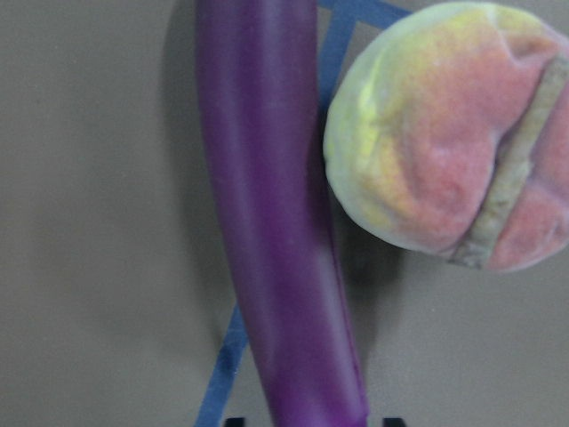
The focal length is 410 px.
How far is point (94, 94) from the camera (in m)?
0.158
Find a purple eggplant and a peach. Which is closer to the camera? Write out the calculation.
Purple eggplant: at (255, 61), depth ≈ 12.3 cm
Peach: at (428, 107), depth ≈ 9.8 cm
Comparison: 9.8 < 12.3
Closer to the camera: peach
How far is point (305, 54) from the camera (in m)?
0.128
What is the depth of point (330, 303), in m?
0.135
